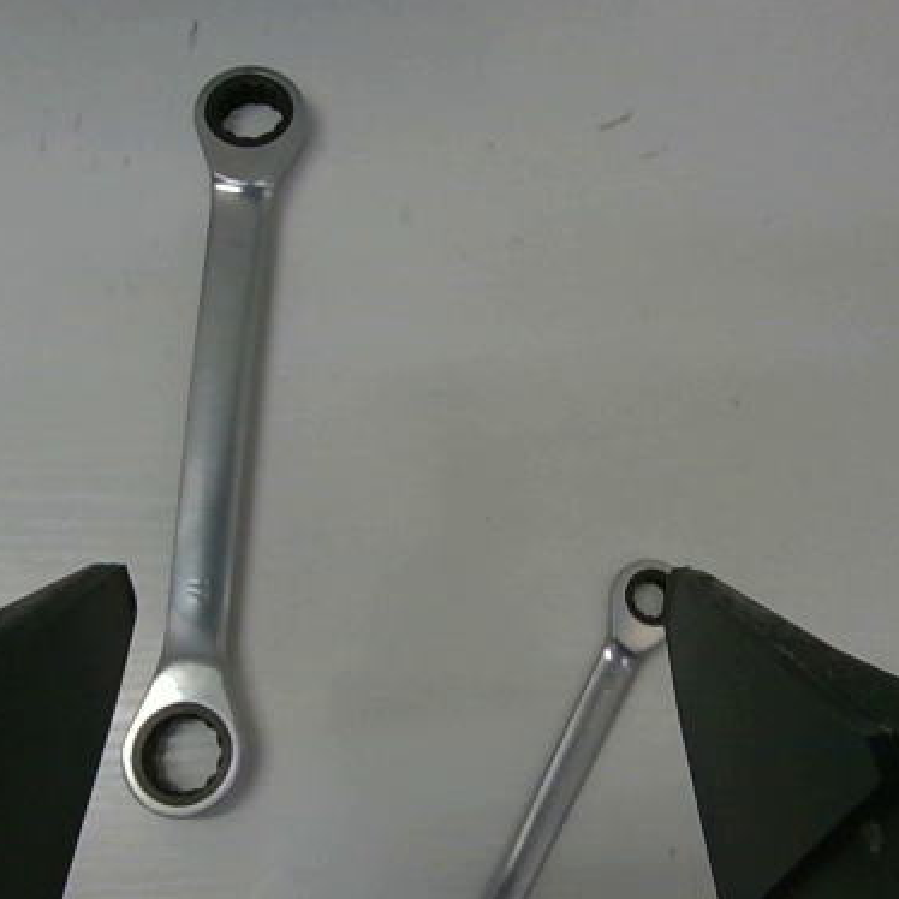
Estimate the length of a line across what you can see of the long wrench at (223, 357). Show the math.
Real size ≈ 23.1 cm
Edges: (177, 817), (252, 68)
Size in the image = √((252 − 177)² + (817 − 68)²) = 753 px
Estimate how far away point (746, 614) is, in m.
0.118
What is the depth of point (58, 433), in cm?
27.8
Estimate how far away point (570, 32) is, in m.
0.332
